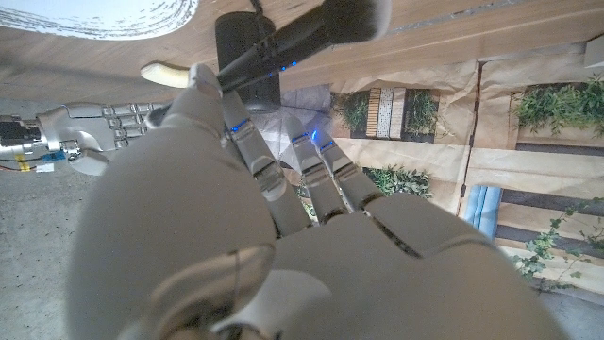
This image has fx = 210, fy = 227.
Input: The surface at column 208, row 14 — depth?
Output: 24.5 centimeters
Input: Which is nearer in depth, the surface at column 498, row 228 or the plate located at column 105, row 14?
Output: the plate located at column 105, row 14
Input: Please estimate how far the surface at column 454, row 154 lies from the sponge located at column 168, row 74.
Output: 63.9 centimeters
